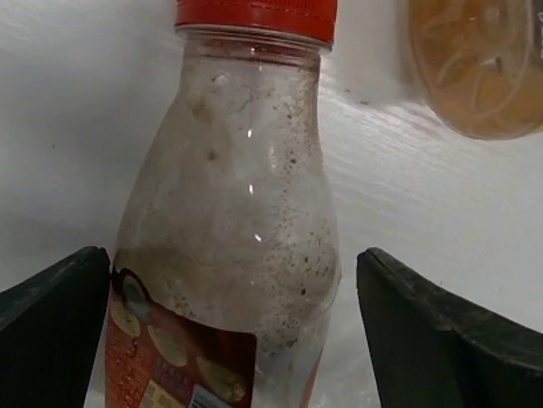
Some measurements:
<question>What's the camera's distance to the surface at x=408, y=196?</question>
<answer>18.7 centimetres.</answer>
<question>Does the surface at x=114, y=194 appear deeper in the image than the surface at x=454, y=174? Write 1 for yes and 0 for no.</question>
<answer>0</answer>
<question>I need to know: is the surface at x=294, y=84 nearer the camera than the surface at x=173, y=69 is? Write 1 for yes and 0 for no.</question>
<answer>1</answer>
